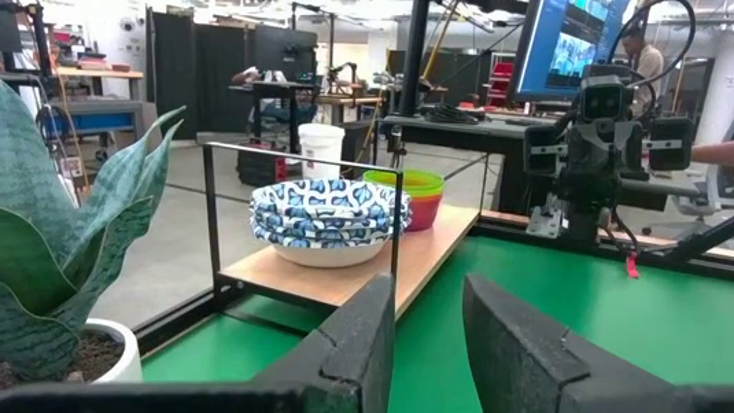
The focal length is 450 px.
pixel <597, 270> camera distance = 0.63 m
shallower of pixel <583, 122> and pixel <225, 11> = pixel <583, 122>
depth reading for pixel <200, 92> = 5.80 m
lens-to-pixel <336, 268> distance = 0.48 m
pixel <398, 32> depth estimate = 5.27 m
